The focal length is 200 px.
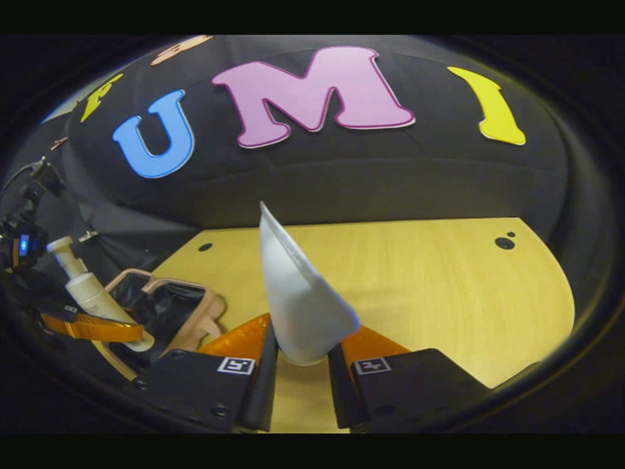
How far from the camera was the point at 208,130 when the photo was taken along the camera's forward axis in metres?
0.34

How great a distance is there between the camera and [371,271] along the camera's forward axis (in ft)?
1.18

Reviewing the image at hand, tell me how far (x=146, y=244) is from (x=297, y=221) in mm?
609

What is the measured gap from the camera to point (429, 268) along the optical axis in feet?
1.07

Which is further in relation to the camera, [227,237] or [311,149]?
[227,237]

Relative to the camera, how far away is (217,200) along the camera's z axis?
0.53m

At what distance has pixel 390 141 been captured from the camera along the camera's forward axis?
0.34 metres

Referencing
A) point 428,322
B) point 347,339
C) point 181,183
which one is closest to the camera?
point 347,339

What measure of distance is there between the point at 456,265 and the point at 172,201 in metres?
0.82

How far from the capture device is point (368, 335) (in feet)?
0.34

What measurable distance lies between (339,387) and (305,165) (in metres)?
0.44

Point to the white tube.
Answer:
(299,299)

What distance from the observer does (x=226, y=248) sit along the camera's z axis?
1.827 ft

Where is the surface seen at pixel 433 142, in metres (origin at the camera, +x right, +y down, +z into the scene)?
(0.266, -0.235, 0.309)

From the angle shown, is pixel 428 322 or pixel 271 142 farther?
pixel 271 142

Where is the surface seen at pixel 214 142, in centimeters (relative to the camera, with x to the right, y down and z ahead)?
(-22.5, -25.4, 37.1)

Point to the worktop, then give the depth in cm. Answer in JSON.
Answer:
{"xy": [435, 273], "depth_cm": 31.0}

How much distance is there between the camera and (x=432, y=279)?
0.30 metres

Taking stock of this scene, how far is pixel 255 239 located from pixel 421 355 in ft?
1.81
